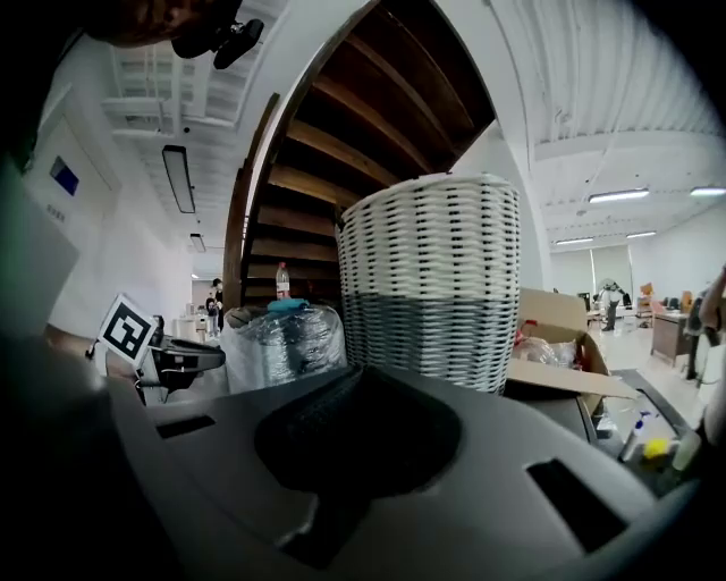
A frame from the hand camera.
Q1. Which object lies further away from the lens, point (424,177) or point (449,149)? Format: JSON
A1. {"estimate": "point (449,149)"}

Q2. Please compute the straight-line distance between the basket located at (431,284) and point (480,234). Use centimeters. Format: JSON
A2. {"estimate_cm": 8.0}

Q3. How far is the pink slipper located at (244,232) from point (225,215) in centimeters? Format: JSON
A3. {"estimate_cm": null}

